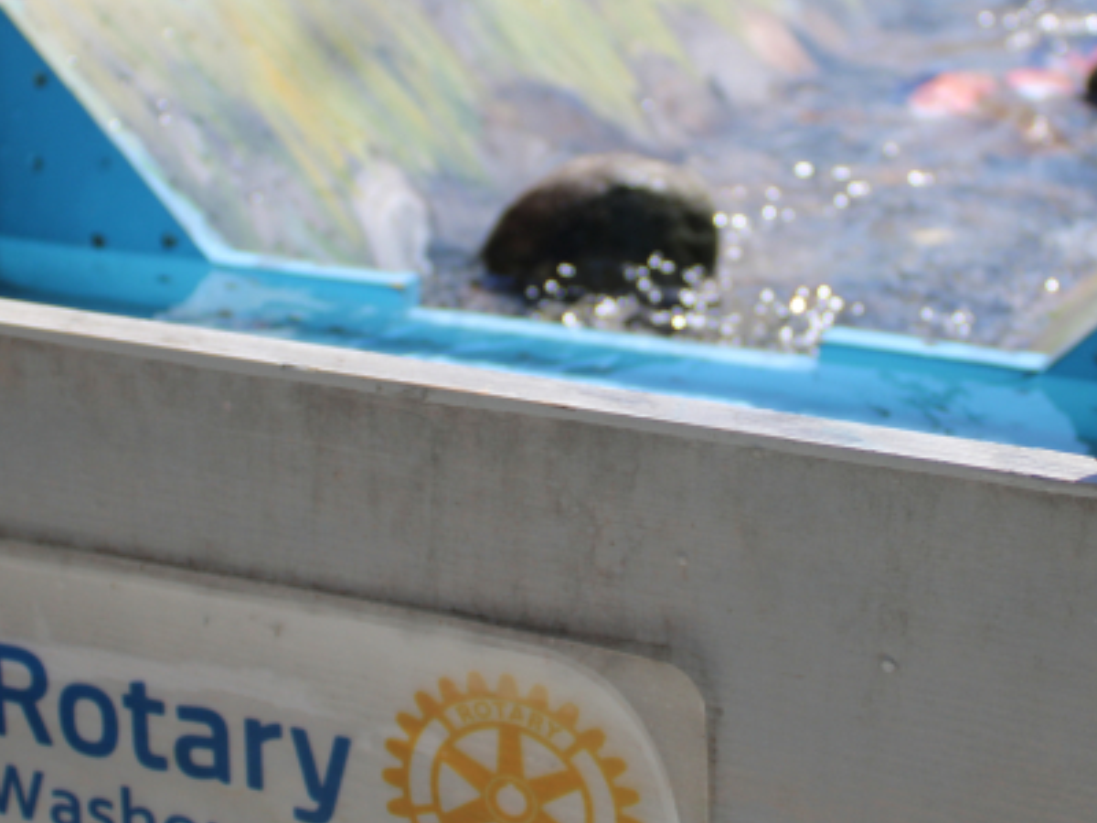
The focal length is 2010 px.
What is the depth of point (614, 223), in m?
2.60
